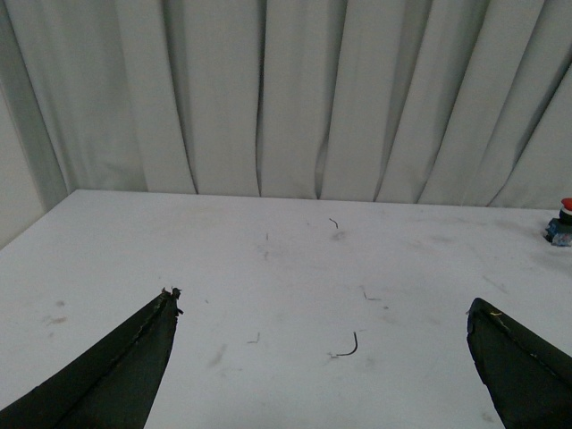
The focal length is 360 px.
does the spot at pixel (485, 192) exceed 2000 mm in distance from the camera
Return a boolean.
false
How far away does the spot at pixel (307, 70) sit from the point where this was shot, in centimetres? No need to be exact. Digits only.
55
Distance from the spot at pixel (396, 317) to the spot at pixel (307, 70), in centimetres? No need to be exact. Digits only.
39
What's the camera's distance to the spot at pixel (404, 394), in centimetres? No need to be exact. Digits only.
36
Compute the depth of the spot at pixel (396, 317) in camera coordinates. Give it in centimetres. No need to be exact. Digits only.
44
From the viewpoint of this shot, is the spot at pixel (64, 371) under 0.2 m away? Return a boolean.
true
